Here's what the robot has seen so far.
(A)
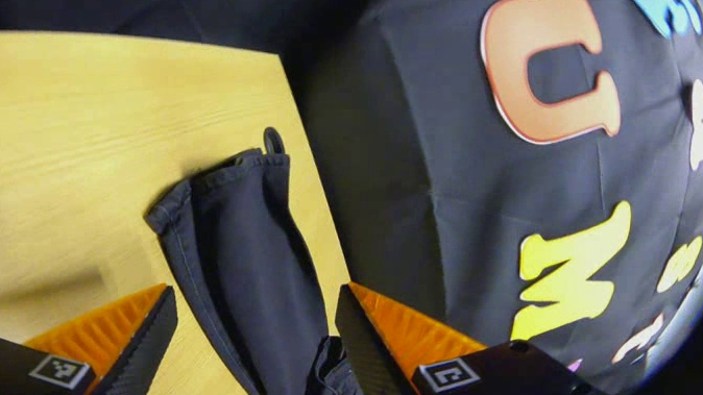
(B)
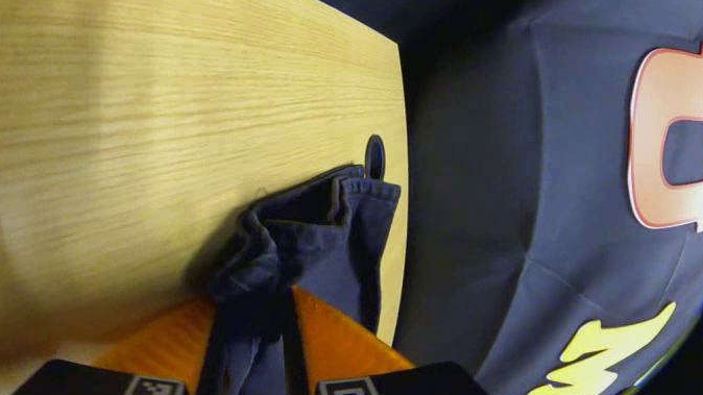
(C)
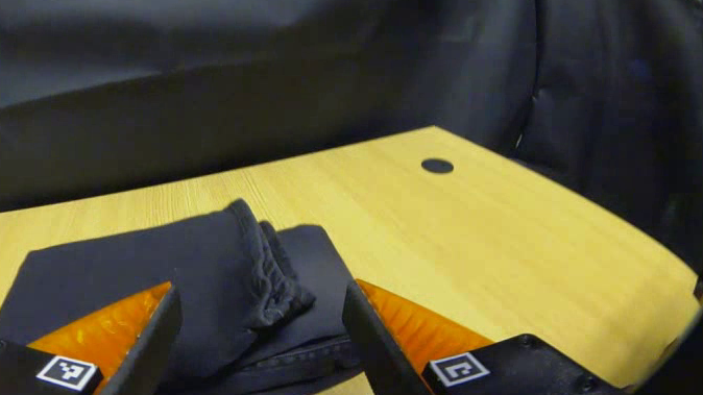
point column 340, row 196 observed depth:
43.8 cm
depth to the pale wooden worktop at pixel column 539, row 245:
35.5 cm
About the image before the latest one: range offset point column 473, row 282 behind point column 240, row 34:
34.8 cm
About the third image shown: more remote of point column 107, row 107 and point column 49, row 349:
point column 107, row 107
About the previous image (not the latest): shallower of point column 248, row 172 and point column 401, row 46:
point column 248, row 172
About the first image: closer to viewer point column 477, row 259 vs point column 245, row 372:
point column 245, row 372
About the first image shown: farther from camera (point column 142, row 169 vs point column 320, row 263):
point column 320, row 263
